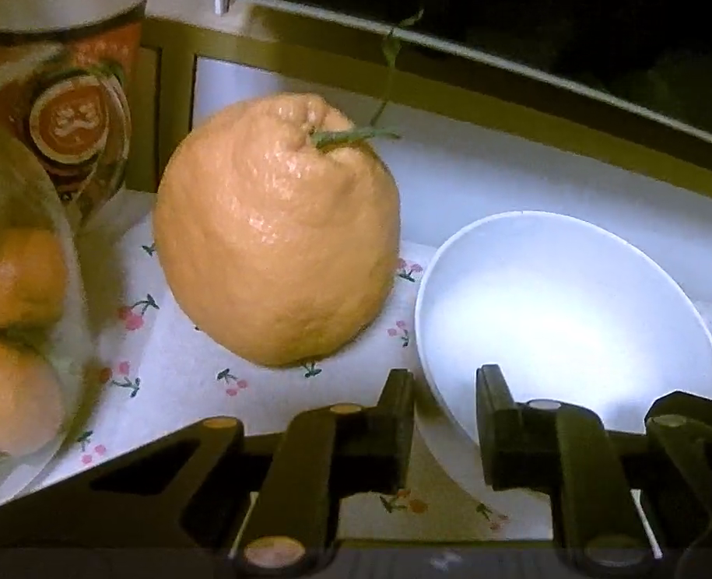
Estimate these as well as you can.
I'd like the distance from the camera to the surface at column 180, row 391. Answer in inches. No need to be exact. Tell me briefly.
In this image, the depth of the surface at column 180, row 391 is roughly 9 in.

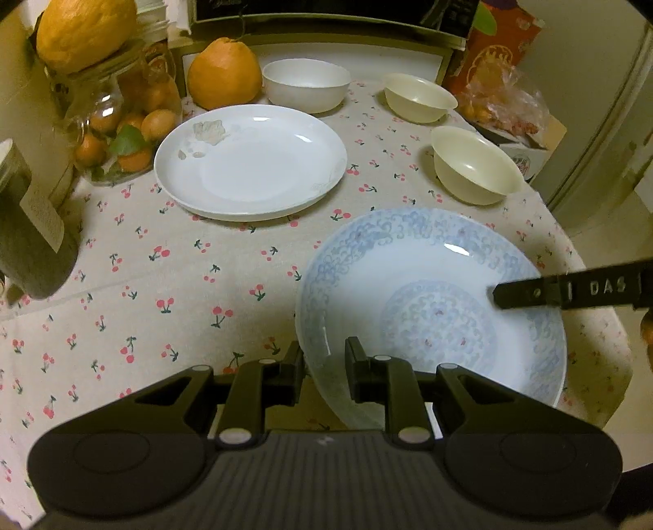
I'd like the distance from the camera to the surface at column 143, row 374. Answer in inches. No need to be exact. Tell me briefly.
In this image, the depth of the surface at column 143, row 374 is roughly 7 in.

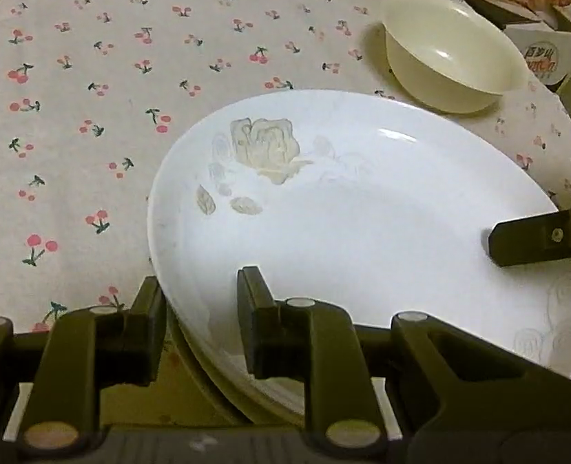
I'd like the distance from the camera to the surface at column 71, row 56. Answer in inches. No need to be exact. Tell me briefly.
In this image, the depth of the surface at column 71, row 56 is roughly 11 in.

